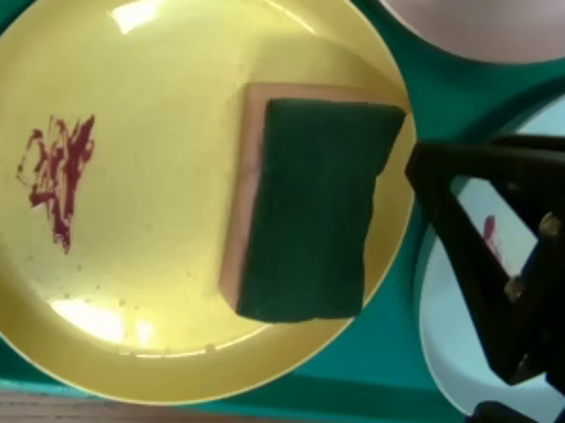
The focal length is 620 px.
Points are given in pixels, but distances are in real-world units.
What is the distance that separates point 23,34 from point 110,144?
5.4 cm

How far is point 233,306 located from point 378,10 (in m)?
0.135

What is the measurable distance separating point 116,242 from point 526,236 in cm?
19.1

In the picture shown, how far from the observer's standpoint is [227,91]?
9.72 inches

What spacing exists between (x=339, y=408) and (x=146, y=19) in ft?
0.666

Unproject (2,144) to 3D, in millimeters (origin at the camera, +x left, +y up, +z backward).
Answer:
(107, 26, -221)

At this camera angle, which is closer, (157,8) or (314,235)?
(157,8)

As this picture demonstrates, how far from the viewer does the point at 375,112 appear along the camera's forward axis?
0.784ft

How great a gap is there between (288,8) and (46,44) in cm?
9.3

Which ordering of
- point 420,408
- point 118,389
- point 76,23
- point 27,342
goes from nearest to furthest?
1. point 76,23
2. point 27,342
3. point 118,389
4. point 420,408

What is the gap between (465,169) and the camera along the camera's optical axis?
20.5 centimetres

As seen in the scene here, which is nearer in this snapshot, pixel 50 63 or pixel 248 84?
pixel 50 63

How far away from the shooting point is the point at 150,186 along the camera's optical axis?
0.814ft

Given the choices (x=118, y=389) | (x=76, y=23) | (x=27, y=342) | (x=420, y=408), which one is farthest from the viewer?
(x=420, y=408)

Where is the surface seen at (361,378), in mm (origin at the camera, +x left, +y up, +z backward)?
(-38, -84, -321)

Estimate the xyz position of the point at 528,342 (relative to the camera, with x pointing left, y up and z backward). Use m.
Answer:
(-0.064, -0.035, -0.179)

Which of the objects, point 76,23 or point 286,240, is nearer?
point 76,23

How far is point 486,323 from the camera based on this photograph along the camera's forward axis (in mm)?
191

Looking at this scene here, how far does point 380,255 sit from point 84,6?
157 mm

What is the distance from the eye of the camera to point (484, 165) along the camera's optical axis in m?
0.198

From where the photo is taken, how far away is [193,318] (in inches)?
10.83

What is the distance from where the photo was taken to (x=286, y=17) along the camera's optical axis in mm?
243

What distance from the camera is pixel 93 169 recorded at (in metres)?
0.237
